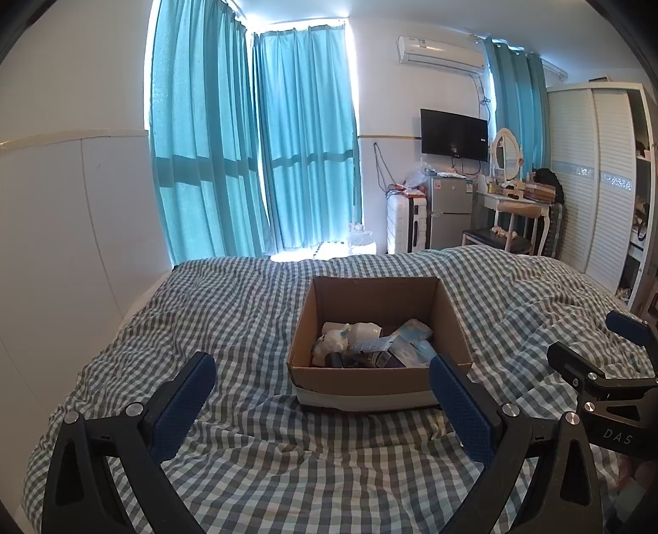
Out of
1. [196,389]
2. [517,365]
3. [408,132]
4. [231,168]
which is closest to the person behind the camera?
[196,389]

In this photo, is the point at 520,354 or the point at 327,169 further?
the point at 327,169

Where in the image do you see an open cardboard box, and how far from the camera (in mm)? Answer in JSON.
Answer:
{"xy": [376, 382], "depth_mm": 264}

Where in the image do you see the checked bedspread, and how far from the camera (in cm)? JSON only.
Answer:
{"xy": [247, 313], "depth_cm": 52.2}

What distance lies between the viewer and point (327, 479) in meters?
0.19

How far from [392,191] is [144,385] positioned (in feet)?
7.86

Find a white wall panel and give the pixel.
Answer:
(58, 245)

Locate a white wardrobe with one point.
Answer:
(598, 182)

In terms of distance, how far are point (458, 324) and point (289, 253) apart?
220.9cm

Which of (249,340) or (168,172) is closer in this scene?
(249,340)

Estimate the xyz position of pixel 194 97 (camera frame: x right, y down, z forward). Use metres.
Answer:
(-0.719, -0.934, 1.043)

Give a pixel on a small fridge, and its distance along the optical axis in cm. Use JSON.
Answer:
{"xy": [448, 212], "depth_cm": 215.2}

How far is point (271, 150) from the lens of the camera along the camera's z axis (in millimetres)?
2022

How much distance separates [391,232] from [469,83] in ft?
6.14

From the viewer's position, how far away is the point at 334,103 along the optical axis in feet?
6.77

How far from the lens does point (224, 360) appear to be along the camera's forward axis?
0.38 meters

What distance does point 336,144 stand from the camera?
7.334 feet

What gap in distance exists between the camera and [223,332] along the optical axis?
1.447ft

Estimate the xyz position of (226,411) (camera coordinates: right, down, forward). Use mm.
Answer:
(-145, 202, 302)

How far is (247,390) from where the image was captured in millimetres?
332

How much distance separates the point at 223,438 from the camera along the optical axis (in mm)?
241

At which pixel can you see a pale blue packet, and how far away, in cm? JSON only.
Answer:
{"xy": [412, 332], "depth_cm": 40.8}

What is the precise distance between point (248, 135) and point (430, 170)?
163.8cm
